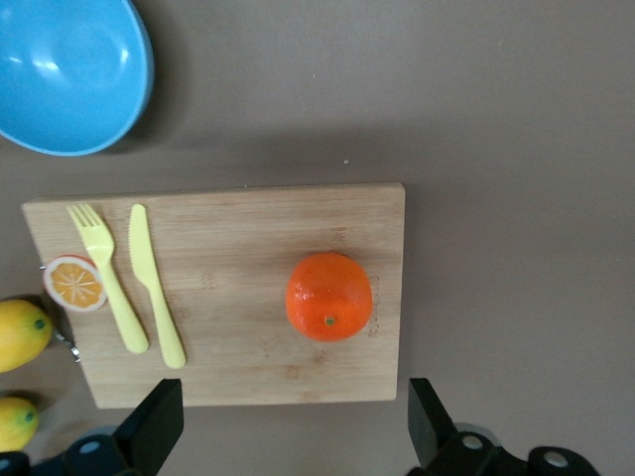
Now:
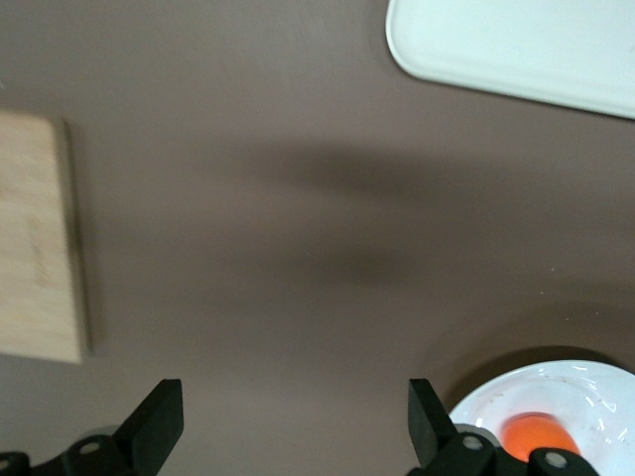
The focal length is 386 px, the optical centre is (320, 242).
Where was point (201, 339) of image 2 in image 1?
[504, 357]
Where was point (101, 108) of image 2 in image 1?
[438, 165]
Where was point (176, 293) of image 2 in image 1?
[486, 319]
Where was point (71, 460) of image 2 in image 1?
on the gripper
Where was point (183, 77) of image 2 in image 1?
[520, 123]
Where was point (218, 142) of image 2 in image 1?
[546, 175]
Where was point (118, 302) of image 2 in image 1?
[429, 338]
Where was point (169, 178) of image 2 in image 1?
[494, 216]
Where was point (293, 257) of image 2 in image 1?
[603, 266]
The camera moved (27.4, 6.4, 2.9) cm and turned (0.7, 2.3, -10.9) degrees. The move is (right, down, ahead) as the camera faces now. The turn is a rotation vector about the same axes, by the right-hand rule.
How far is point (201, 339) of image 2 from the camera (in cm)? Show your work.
Same point in image 1: (504, 357)
Lens distortion: small
Without the rotation = (504, 357) rotated by (-0.7, -2.3, 10.9) degrees = (461, 391)
Parallax in x = 461 − 201 = 260 px
Pixels from centre = 461 − 320 = 141 px
Depth = (focal length × move right − pixels from centre × move ahead) ÷ parallax = (386 × 27.4 − 141 × 2.9) ÷ 260 = (10576.4 − 408.9) ÷ 260 = 10167.5 ÷ 260 = 39.1 cm
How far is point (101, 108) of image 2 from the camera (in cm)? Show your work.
Same point in image 1: (438, 165)
Lens distortion: small
Without the rotation = (438, 165) rotated by (-0.7, -2.3, 10.9) degrees = (433, 193)
Parallax in x = 433 − 101 = 332 px
Pixels from centre = 433 − 320 = 113 px
Depth = (focal length × move right − pixels from centre × move ahead) ÷ parallax = (386 × 27.4 − 113 × 2.9) ÷ 332 = (10576.4 − 327.7) ÷ 332 = 10248.7 ÷ 332 = 30.9 cm
